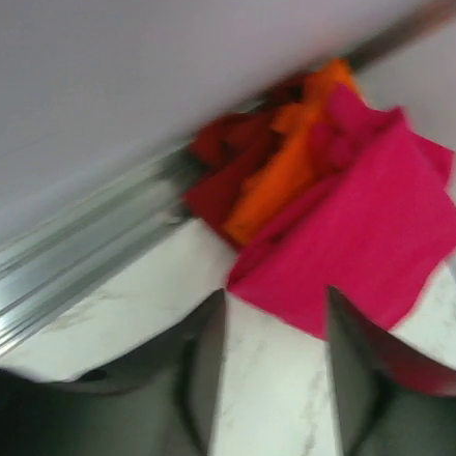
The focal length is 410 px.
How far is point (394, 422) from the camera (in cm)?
5.4
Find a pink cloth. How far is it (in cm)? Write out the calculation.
Position in the image: (372, 229)
Edge pixels: (303, 330), (416, 135)
Size in the image = √((416 - 303)² + (330 - 135)²) = 225 px
Actual size ≈ 18.2 cm
Depth = focal length × actual size / size in the image = 410 × 18.2 / 225 = 33.2 cm
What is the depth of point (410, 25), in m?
0.406
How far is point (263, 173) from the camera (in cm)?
31.9
